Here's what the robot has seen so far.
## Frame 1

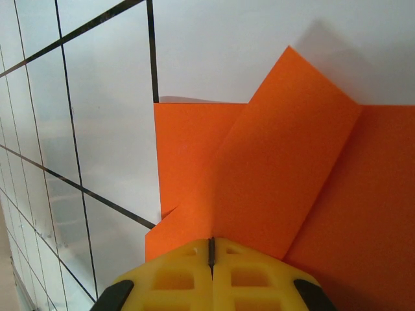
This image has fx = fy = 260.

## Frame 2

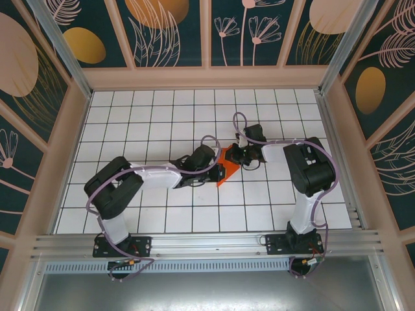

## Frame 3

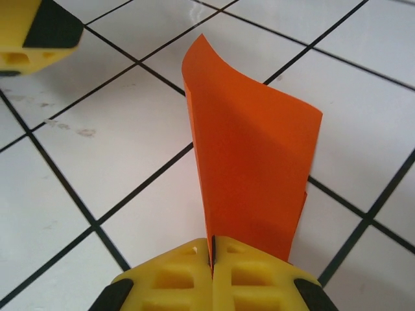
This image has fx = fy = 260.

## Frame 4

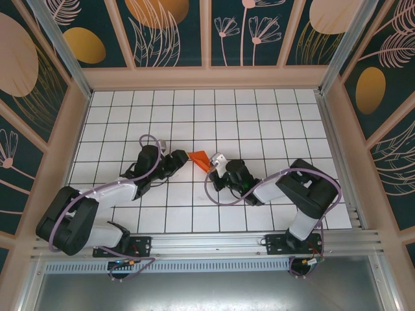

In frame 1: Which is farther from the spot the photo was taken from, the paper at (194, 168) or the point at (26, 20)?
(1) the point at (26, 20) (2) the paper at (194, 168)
(1) the point at (26, 20)
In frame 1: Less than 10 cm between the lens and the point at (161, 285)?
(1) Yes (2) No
(1) Yes
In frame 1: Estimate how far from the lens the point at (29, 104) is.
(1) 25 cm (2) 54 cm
(1) 25 cm
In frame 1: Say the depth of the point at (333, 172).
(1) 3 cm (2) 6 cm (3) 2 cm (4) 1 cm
(2) 6 cm
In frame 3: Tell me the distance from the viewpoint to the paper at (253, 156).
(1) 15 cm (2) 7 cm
(1) 15 cm
